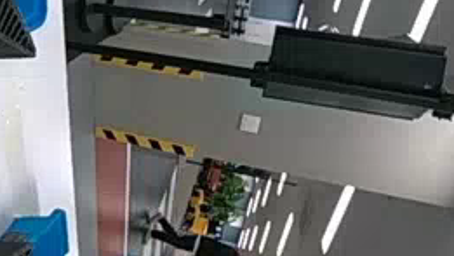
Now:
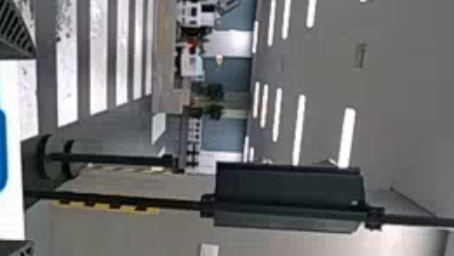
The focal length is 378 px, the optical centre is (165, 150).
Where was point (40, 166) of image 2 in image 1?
[82, 15]
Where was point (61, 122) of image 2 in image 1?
out of view
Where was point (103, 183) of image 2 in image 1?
[146, 42]
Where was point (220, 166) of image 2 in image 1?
[279, 31]
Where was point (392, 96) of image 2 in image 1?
out of view
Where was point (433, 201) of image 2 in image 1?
out of view
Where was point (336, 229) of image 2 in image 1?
[398, 113]
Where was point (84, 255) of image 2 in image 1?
[124, 113]
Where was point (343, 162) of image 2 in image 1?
[413, 42]
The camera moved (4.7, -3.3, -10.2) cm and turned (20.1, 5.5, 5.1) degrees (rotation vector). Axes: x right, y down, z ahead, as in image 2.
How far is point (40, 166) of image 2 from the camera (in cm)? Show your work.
Match in image 1: (82, 15)
Lens distortion: small
Corrected for the turn = (82, 15) rotated by (-20.1, -5.5, -5.1) degrees = (43, 160)
Disparity in y = 160 - 166 = -6 px, too small to triangulate
Depth ≈ 256.2 cm
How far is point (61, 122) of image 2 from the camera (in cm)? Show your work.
Match in image 1: out of view, so can't triangulate
Depth ≈ 286.9 cm
